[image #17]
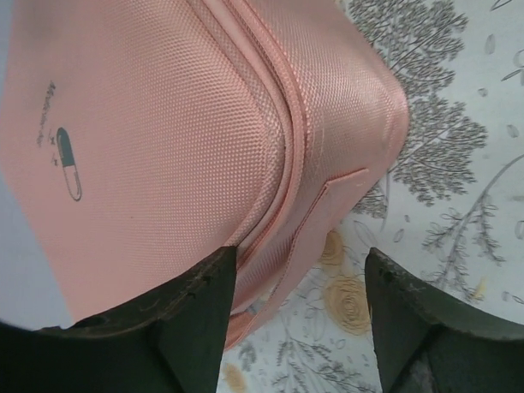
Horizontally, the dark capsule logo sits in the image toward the left.
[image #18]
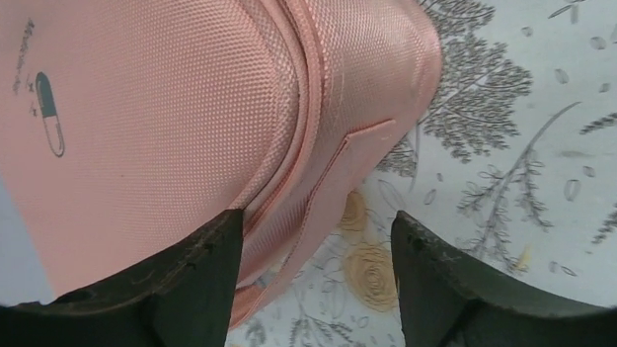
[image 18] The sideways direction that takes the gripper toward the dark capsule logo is left.
